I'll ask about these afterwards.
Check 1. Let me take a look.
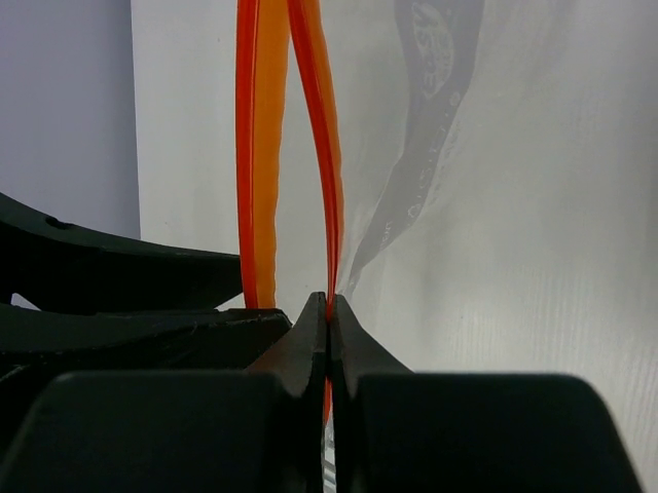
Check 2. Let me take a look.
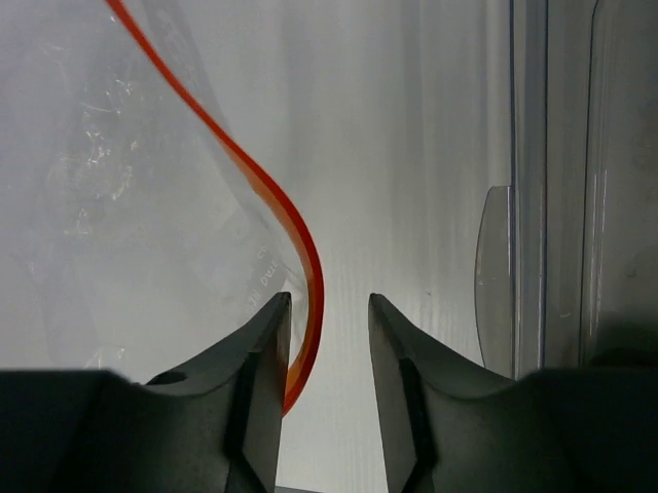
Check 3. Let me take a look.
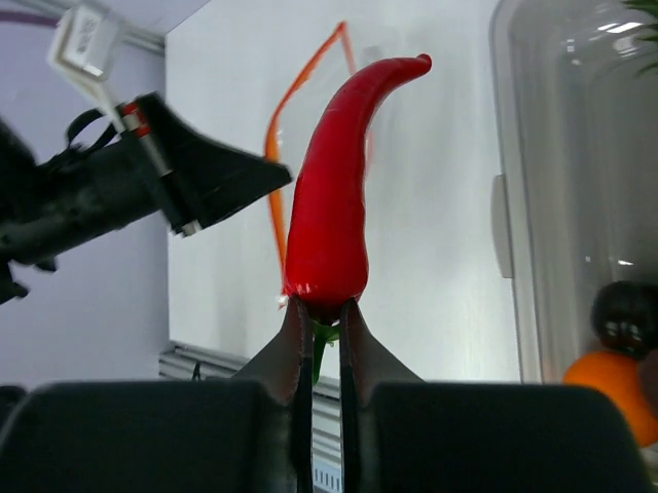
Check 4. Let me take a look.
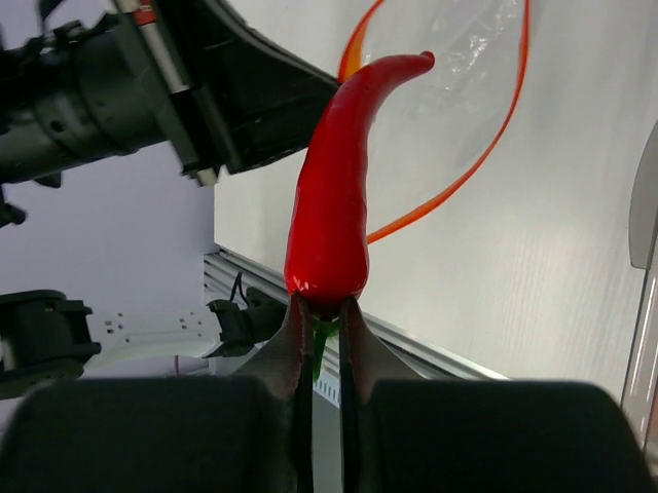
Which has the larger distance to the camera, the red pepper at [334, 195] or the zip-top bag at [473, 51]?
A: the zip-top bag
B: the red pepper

A

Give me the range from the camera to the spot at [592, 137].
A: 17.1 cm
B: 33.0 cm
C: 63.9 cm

B

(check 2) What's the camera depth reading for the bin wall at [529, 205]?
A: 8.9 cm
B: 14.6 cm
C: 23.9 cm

C

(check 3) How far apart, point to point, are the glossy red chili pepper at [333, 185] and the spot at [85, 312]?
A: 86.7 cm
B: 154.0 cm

A

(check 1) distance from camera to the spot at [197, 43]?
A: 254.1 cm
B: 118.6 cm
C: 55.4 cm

C

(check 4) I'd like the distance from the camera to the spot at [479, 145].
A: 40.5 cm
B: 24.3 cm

A

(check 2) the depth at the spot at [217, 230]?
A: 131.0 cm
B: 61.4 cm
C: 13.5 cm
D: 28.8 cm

D

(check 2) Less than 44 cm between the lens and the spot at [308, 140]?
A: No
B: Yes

B

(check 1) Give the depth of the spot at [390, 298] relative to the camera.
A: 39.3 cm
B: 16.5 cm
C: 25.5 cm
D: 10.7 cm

A

